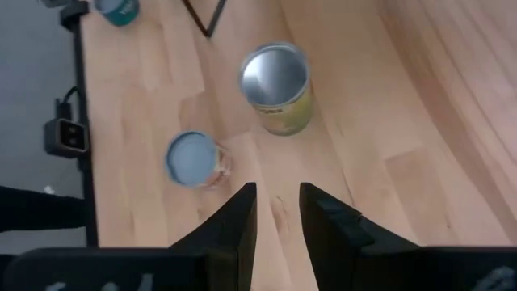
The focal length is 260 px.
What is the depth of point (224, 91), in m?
0.361
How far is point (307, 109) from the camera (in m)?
0.280
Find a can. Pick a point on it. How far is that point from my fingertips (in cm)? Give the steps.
Where the fingertips would meet: pixel (282, 191), depth: about 10.9 cm
Can: pixel (273, 76), depth: about 23.9 cm
Forward = object depth - fingertip depth = 23.9 - 10.9 = 13.0 cm
Right of the fingertips: about 0.5 cm
Down from the fingertips: about -8.3 cm
Total distance = sqrt(forward^2 + right^2 + down^2) = sqrt(13.0^2 + 0.5^2 + (-8.3)^2) = 15.4 cm
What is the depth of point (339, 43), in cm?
33.8
